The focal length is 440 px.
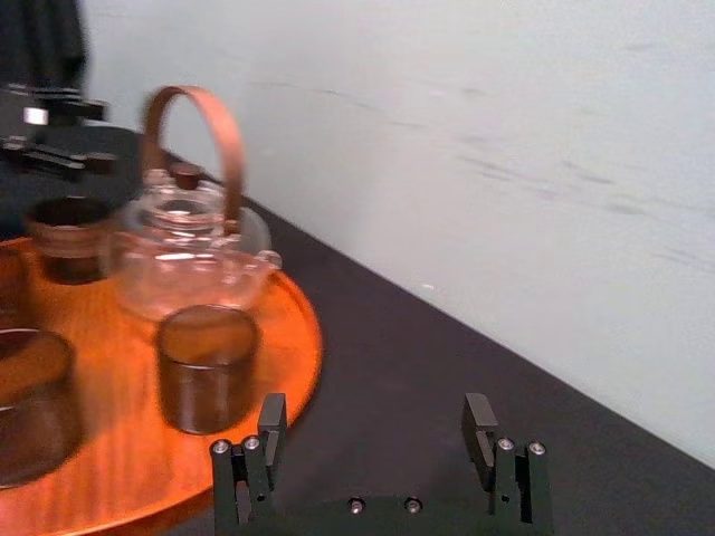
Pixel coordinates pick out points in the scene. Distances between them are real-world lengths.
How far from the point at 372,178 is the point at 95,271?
0.974 ft

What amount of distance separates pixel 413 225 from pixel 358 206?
0.081 m

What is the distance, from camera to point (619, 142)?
341 millimetres

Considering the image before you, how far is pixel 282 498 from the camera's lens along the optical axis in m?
0.260

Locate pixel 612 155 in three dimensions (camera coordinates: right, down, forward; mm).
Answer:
(200, -94, 346)

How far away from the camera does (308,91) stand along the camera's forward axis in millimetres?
535

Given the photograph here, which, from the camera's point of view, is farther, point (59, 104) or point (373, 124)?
point (373, 124)

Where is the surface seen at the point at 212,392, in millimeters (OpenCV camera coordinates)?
(-90, 72, 267)

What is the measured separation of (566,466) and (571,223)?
19.6 centimetres

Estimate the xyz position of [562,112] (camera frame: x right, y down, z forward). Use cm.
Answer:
(16.7, -13.5, 36.1)

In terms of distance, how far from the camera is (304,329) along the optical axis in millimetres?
397

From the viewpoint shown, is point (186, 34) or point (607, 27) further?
point (186, 34)

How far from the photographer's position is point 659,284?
0.347 metres

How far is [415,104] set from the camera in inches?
17.57

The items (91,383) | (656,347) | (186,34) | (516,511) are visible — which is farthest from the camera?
(186,34)

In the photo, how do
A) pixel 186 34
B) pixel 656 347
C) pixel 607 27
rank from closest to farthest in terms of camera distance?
pixel 607 27, pixel 656 347, pixel 186 34

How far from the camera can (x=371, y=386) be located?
0.355 m

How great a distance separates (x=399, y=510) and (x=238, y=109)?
0.620 meters

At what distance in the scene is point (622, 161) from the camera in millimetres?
342

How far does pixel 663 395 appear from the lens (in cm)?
36.6

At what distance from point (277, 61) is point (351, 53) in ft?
0.410

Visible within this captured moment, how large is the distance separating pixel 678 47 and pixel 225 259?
0.366 metres

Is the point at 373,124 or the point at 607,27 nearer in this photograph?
the point at 607,27
